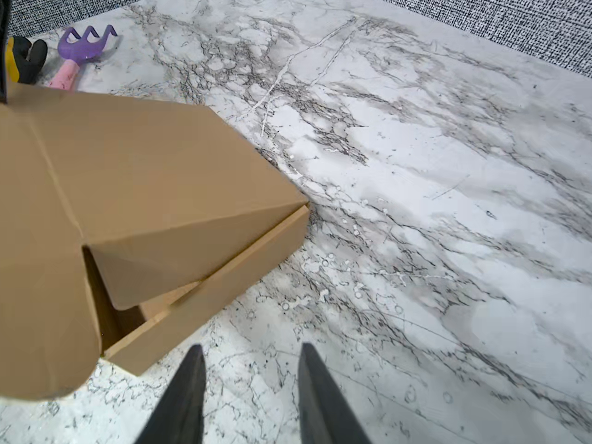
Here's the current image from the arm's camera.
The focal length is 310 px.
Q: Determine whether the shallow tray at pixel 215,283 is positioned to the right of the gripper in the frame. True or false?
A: False
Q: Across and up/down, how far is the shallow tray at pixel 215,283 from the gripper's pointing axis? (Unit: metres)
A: Left by 0.021 metres, down by 0.053 metres
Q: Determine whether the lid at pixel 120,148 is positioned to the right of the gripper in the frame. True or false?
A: False
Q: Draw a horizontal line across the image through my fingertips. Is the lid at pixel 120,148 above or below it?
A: Above
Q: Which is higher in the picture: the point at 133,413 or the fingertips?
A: The fingertips
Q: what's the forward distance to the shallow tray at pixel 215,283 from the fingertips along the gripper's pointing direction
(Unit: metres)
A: 0.086 metres
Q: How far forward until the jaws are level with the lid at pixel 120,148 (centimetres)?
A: 11.7 centimetres
